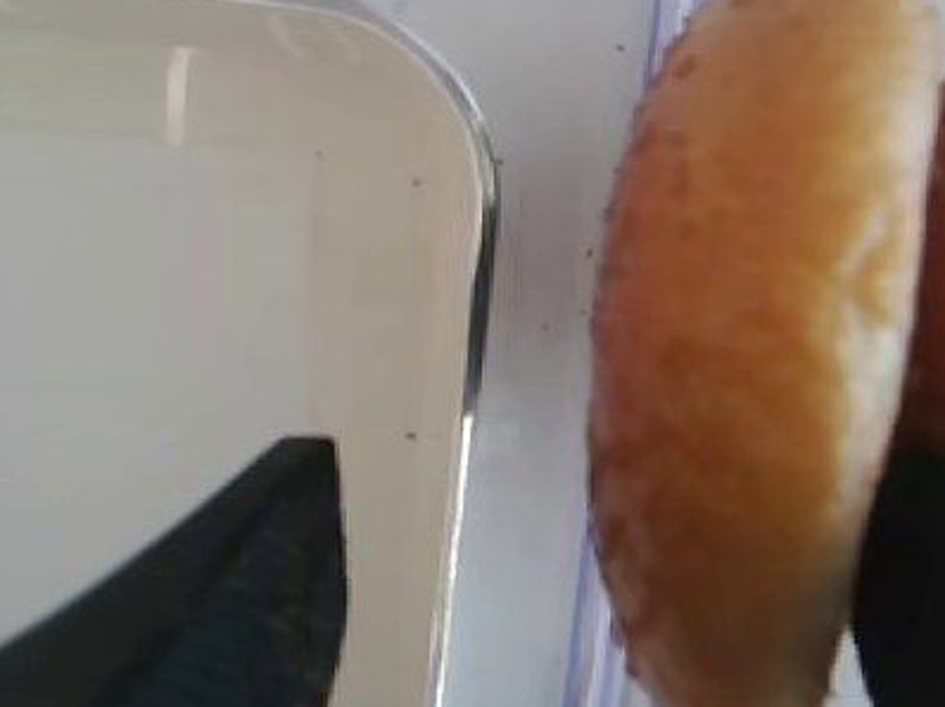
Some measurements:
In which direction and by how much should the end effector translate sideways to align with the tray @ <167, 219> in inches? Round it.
Left 3 inches
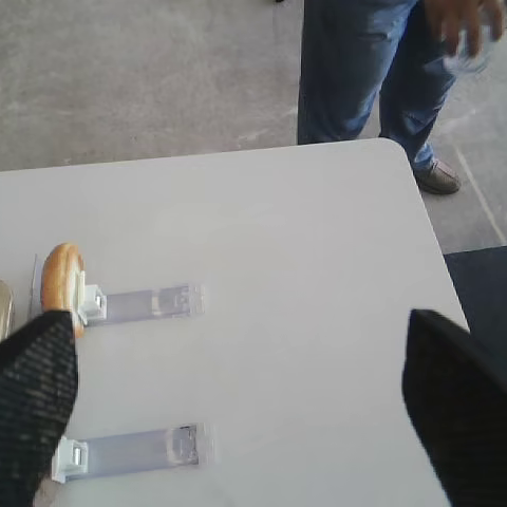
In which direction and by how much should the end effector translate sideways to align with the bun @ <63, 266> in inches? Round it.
Left 6 inches
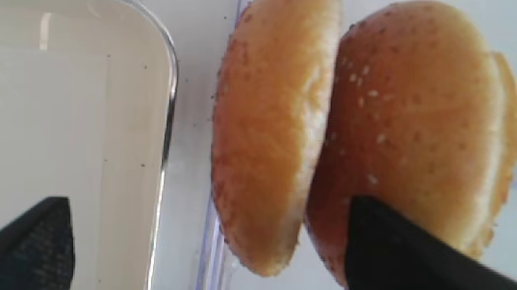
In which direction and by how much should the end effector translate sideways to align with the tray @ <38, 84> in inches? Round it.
Left 3 inches
